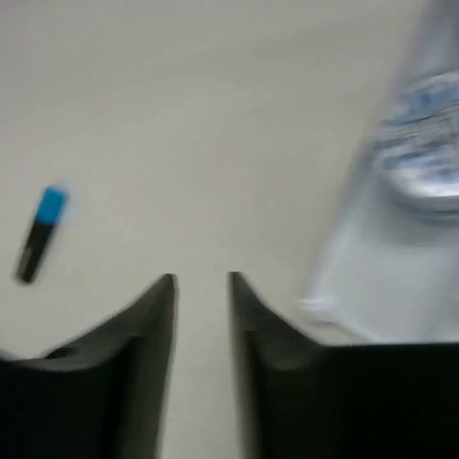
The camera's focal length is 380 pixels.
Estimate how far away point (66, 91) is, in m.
0.393
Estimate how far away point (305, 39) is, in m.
0.275
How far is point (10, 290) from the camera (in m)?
0.399
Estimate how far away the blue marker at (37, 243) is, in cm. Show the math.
Actual span: about 10.3 cm
Opposite edges: (24, 281), (58, 187)
Span in pixels = sqrt((58 - 24)^2 + (281 - 187)^2) = 100 px
Distance = focal length * actual span / span in pixels = 380 * 10.3 / 100 = 39.1 cm
